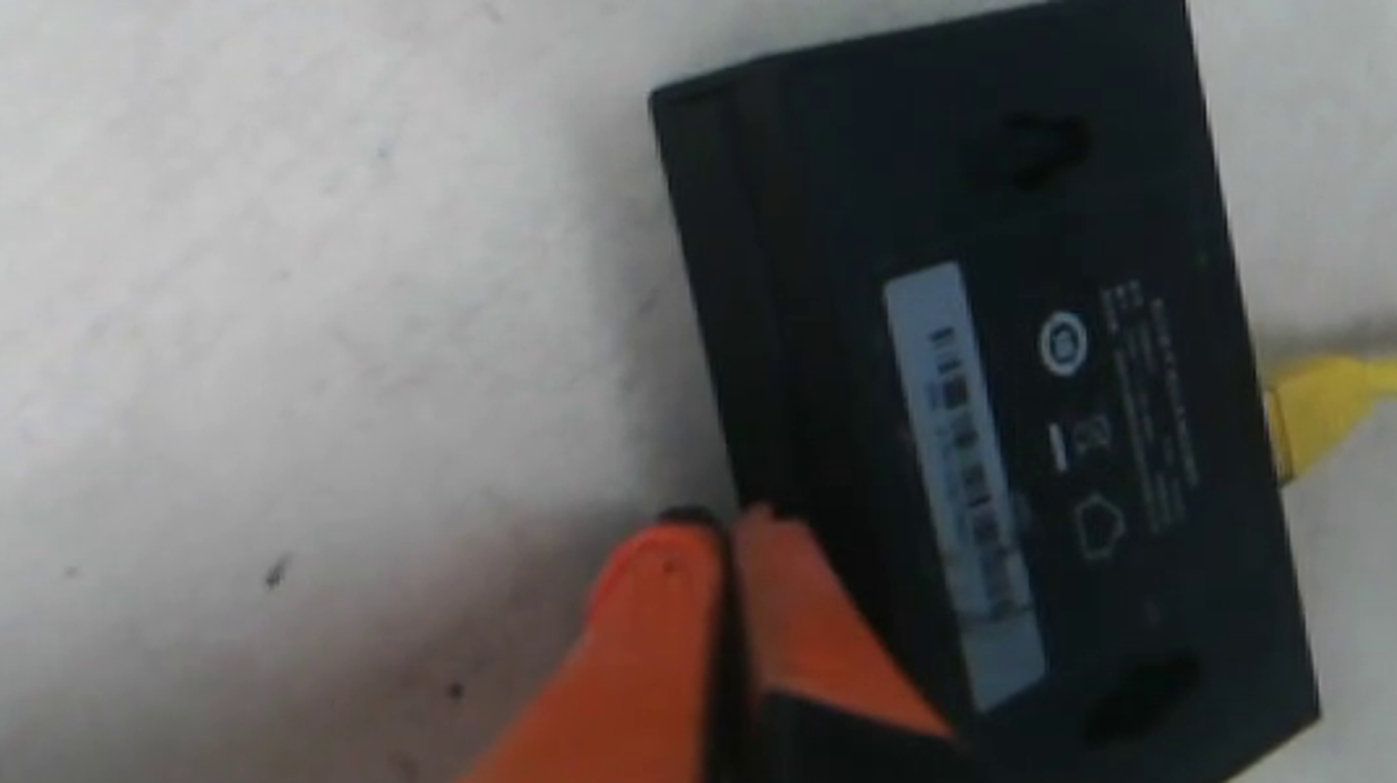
Can you estimate how long the white label at (938, 356) is? -> About 4.0 cm.
